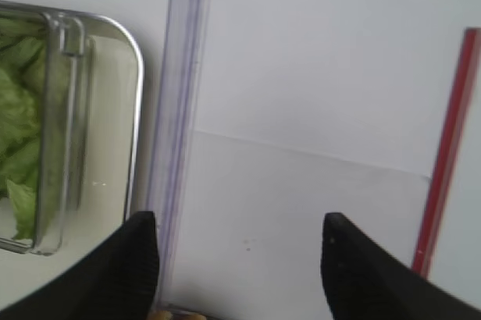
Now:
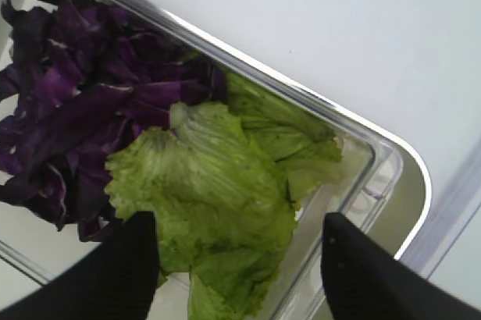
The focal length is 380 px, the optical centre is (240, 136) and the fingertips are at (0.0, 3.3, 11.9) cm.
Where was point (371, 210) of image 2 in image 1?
[74, 73]
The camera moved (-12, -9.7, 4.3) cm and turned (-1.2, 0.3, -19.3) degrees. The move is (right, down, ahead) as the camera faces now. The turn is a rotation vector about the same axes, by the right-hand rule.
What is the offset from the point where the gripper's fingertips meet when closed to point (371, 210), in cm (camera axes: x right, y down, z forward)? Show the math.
In image 1: (74, 73)
Lens distortion: small
With the camera's turn undone = (74, 73) rotated by (1.2, -0.3, 19.3) degrees = (103, 13)
Parallax in x = 103 - 371 = -268 px
Pixels from centre = 103 - 240 = -137 px
Depth = (focal length · move right - pixels from centre · move ahead) / parallax = (380 · (-12) - (-137) · 4.3) / (-268) = (-4560 - (-589.1)) / (-268) = -3970.9 / (-268) = 14.8 cm
Right of the camera = (x - centre x) · depth / focal length = (371 - 240) · 14.8 / 380 = 5.1 cm
Down from the camera = (y - centre y) · depth / focal length = (210 - 136) · 14.8 / 380 = 2.9 cm
Offset = (right, down, depth) - fingertips = (5.1, 2.9, 14.8) - (0.0, 3.3, 11.9) = (5.1, -0.4, 2.9) cm
Would closing now pinch that exact spot? no
